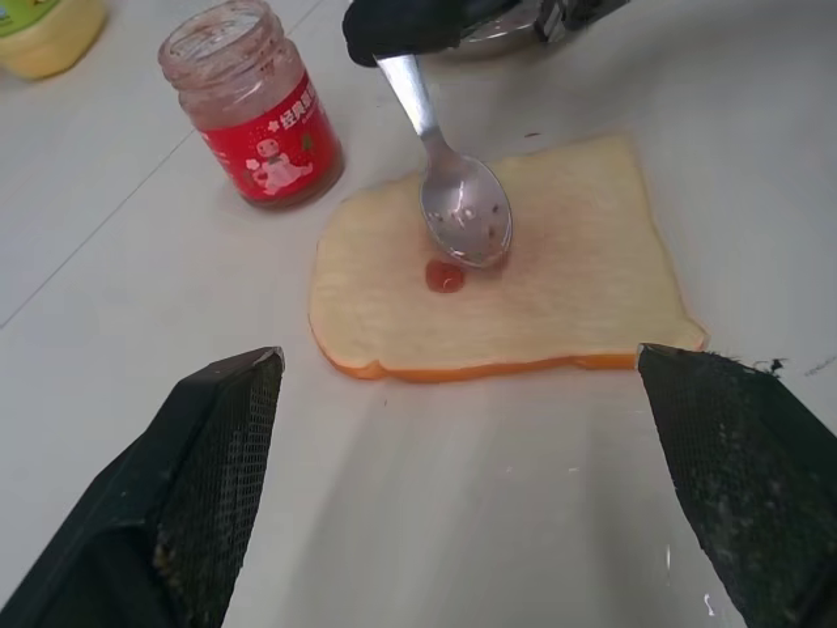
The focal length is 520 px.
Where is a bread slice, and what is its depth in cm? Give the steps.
Position in the image: (582, 291)
Edges: (311, 312), (661, 243)
Span in pixels = sqrt((661 - 311)^2 + (312 - 243)^2) = 357 px
Physical span: about 13.1 cm
Depth = focal length * physical span / span in pixels = 520 * 13.1 / 357 = 19.1 cm
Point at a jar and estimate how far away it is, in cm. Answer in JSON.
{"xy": [237, 72], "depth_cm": 20.8}
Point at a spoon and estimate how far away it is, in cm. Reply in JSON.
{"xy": [466, 209], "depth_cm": 17.6}
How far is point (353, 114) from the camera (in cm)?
29.8
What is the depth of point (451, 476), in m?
0.160
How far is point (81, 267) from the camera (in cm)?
28.2
